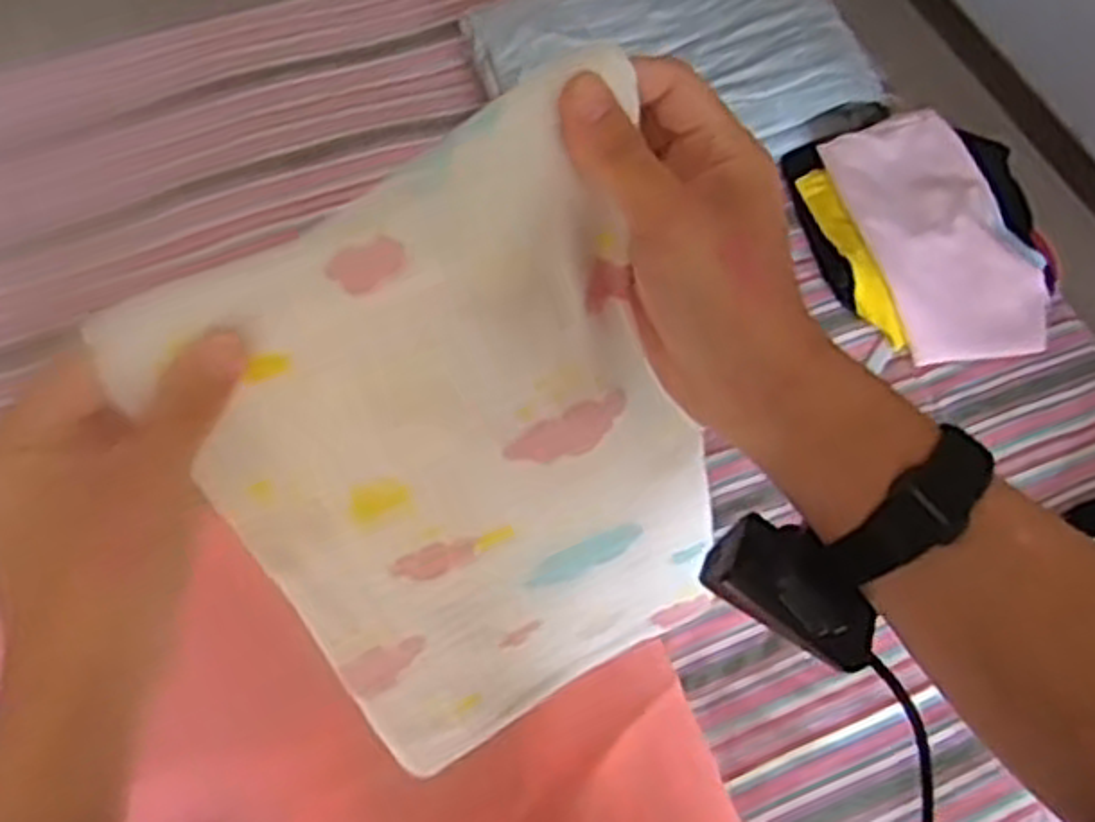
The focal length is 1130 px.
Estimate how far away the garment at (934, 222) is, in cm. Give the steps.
Endpoints: (891, 117), (1000, 358)
Physical size ≈ 32.1 cm
Apparent size = √((1000 − 891)² + (358 − 117)²) = 265 px
Distance = focal length × physical size ÷ apparent size = 1130 × 32.1 ÷ 265 = 136.9 cm
